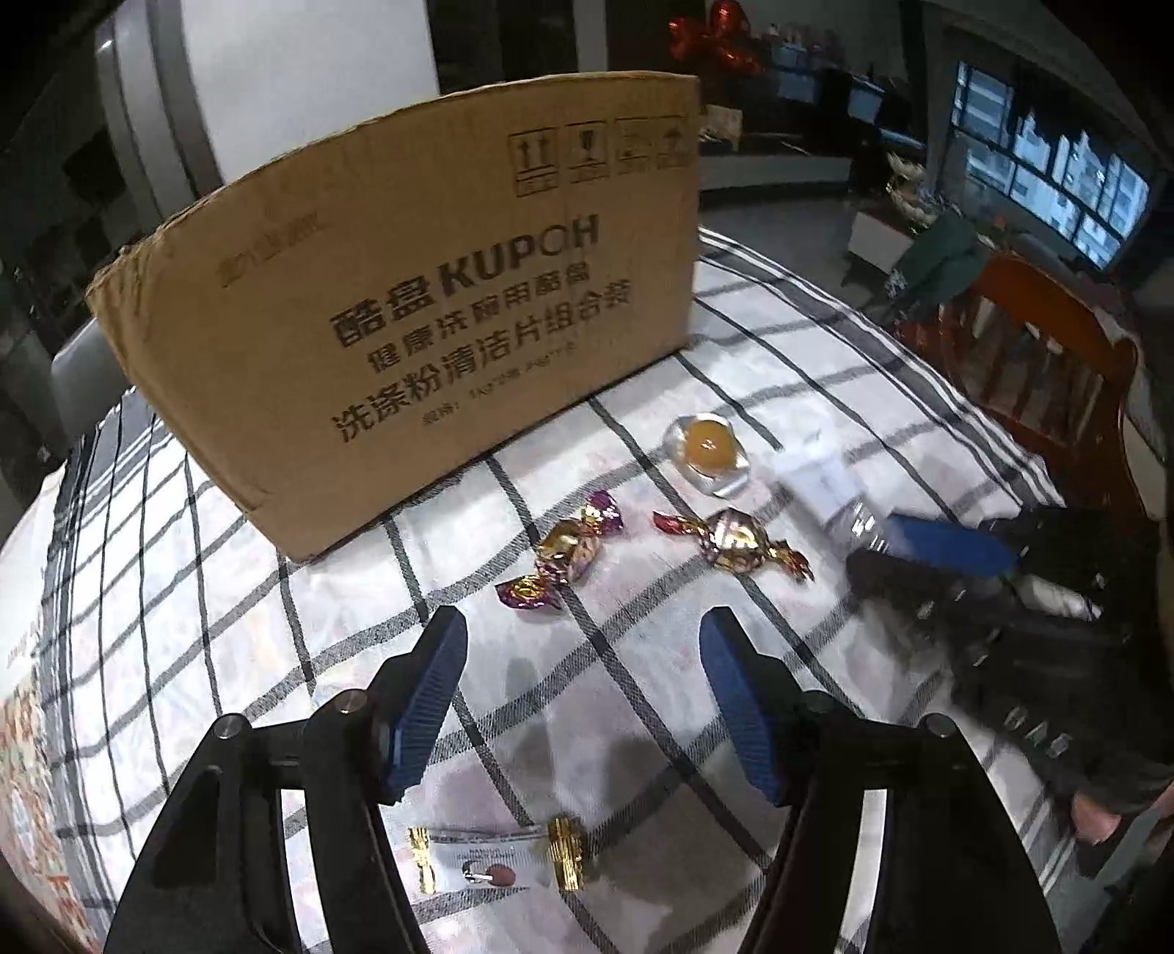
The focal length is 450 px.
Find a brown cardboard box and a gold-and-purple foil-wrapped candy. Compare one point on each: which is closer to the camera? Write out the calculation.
Brown cardboard box: pixel (442, 273), depth ≈ 13.1 cm
Gold-and-purple foil-wrapped candy: pixel (569, 548), depth ≈ 16.5 cm
Compare the depths: 13.1 < 16.5
Closer: brown cardboard box
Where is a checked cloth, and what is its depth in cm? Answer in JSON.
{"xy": [642, 730], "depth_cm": 14.0}
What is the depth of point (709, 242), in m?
0.33
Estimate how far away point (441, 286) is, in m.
0.14
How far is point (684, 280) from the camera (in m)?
0.20
